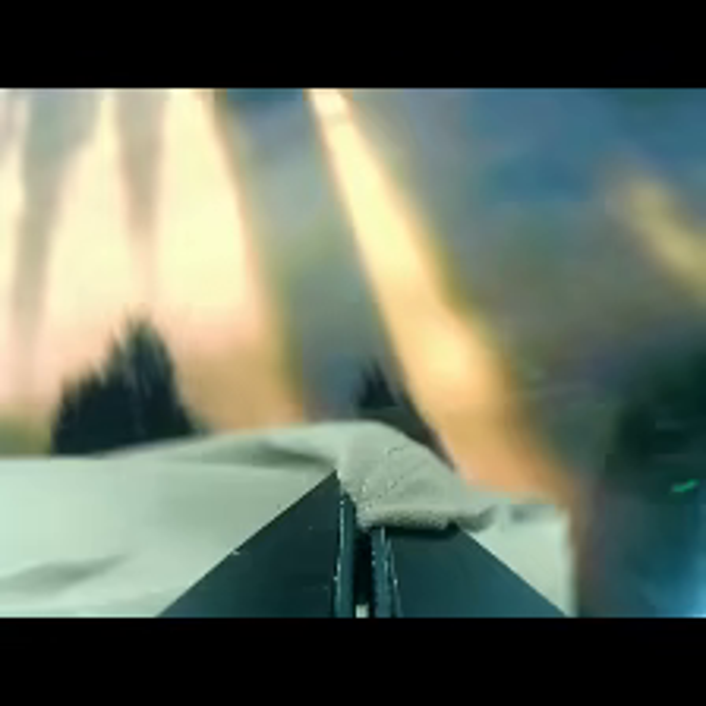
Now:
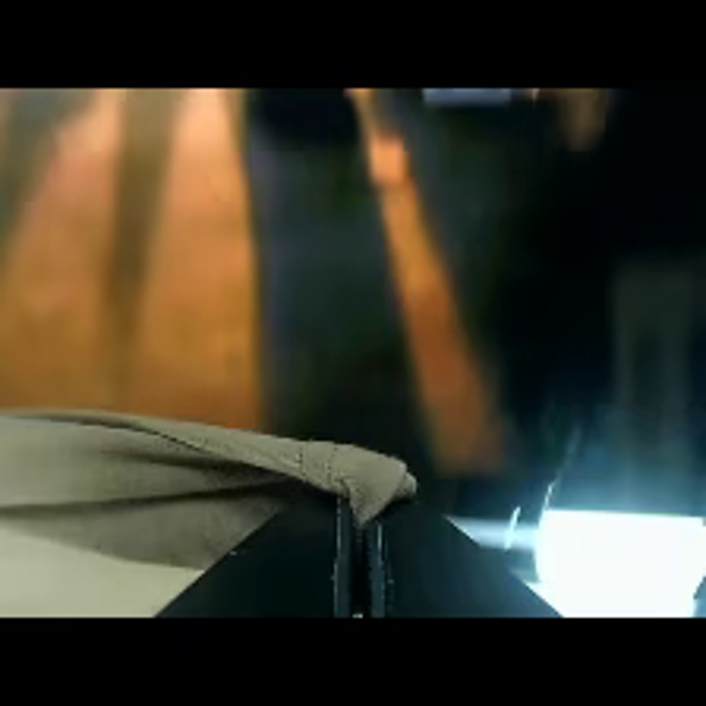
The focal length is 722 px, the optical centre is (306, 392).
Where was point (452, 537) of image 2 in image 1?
on the gripper
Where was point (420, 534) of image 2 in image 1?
on the gripper
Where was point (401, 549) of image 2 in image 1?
on the gripper
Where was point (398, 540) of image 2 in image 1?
on the gripper
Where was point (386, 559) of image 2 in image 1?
on the gripper
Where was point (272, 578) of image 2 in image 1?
on the gripper
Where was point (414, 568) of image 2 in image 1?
on the gripper
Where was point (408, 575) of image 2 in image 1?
on the gripper
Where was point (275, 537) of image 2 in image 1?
on the gripper
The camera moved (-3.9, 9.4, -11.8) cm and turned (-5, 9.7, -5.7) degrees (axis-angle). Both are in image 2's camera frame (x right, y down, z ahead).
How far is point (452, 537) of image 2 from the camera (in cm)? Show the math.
In image 1: it moves with the camera, so can't triangulate
Depth by eye: about 13.1 cm
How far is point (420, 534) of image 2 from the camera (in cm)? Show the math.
In image 1: it moves with the camera, so can't triangulate
Depth by eye: about 13.2 cm
